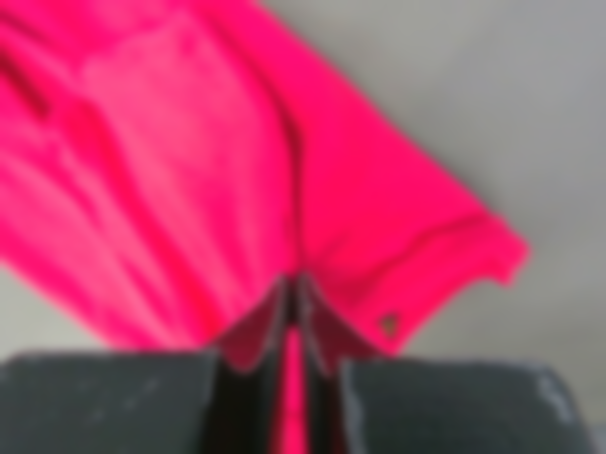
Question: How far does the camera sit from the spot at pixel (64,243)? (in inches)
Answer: 8.8 in

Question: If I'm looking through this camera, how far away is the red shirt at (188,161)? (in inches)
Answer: 7.8 in

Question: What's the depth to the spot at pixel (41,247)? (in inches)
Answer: 8.9 in

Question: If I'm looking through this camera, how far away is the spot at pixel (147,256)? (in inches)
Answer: 8.5 in

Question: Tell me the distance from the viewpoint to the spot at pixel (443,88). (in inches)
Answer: 7.7 in

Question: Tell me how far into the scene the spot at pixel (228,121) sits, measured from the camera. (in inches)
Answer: 7.5 in

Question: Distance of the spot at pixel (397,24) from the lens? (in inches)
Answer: 7.5 in

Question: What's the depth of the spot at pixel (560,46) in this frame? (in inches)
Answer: 7.3 in

